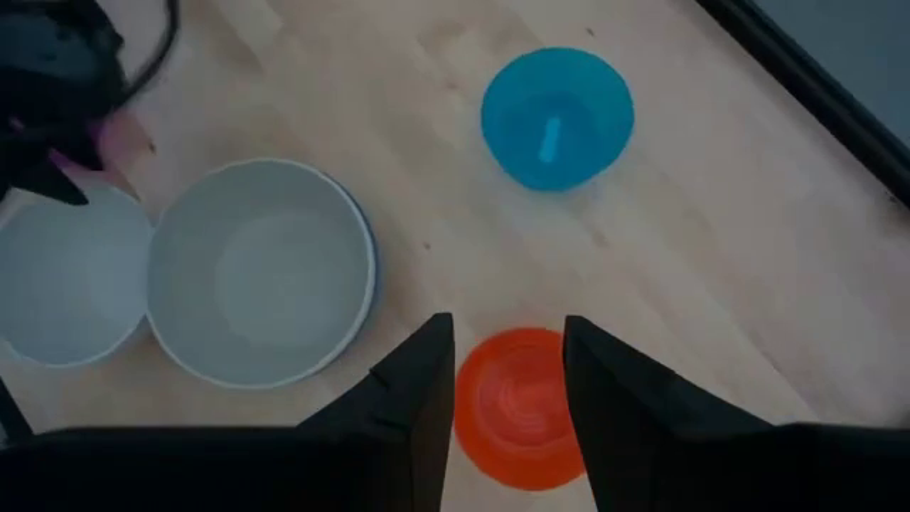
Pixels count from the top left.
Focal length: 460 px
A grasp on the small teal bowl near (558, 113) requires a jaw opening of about twelve centimetres.
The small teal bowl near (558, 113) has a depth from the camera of forty-one centimetres.
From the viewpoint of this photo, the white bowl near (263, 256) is forty-one centimetres away.
